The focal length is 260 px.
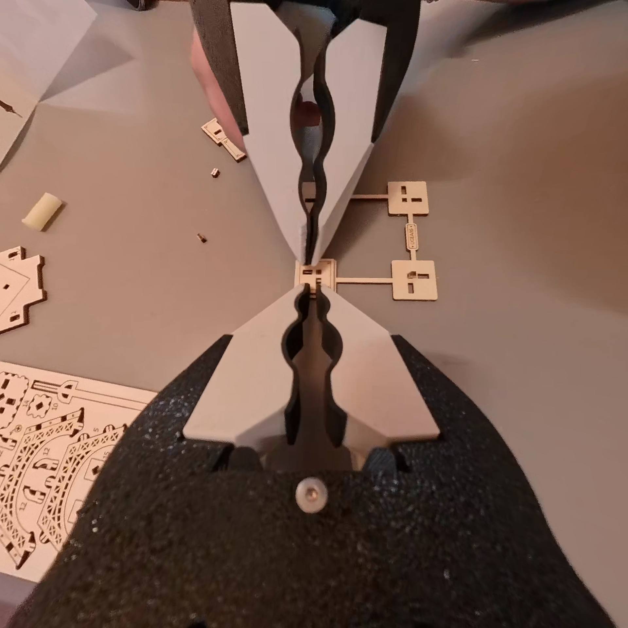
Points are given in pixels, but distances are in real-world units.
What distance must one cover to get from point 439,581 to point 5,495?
20.6cm

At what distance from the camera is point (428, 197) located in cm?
17.7

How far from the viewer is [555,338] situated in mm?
146

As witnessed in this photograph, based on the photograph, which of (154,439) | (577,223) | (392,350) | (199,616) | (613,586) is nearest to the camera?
(199,616)

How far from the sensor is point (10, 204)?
191 mm

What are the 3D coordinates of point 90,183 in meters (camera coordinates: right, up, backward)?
(-0.164, 0.096, -0.193)

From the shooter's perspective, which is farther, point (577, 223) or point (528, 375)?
point (577, 223)

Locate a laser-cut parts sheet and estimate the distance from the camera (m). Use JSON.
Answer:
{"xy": [50, 459], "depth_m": 0.138}

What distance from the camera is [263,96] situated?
10.8 centimetres

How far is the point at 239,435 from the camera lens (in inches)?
2.52

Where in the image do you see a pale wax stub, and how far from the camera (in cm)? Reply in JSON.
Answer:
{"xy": [42, 210], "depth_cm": 18.0}

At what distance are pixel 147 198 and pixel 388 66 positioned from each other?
6.69 inches

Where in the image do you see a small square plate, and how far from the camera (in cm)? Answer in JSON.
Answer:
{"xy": [314, 274], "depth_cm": 16.0}

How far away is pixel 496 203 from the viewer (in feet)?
0.566

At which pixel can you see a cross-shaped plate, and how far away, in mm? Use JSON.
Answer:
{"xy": [17, 292], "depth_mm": 167}

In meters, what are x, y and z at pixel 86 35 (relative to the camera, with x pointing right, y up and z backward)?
(-0.210, 0.257, -0.243)

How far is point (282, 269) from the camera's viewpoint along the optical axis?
0.547 ft

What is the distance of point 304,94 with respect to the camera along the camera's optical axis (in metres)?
0.210

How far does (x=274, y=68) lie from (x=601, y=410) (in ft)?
0.726

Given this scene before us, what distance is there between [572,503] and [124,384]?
23.6 centimetres

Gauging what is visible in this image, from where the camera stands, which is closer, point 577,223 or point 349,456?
point 349,456
